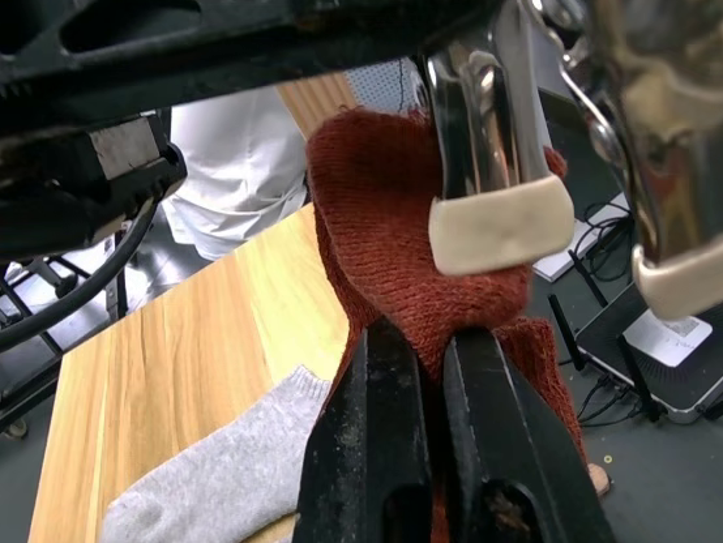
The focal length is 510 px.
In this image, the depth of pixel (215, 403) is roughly 35.8 cm.
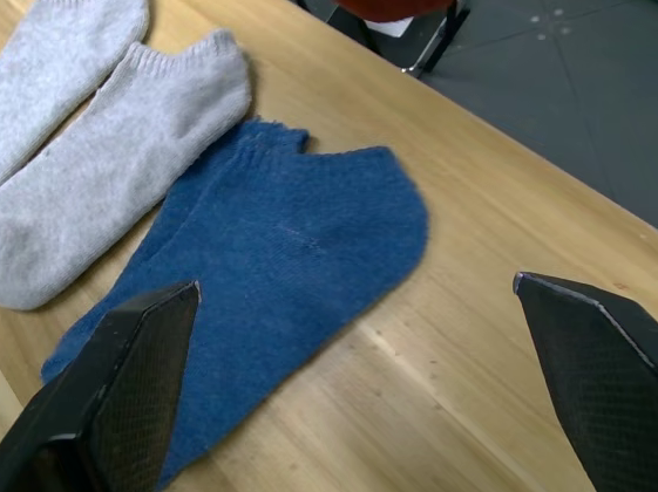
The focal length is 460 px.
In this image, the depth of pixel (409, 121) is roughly 21.5 cm.
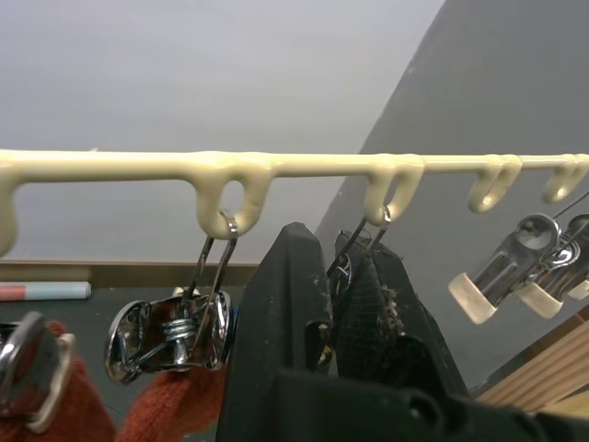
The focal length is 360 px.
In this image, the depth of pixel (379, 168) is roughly 9.1 cm.
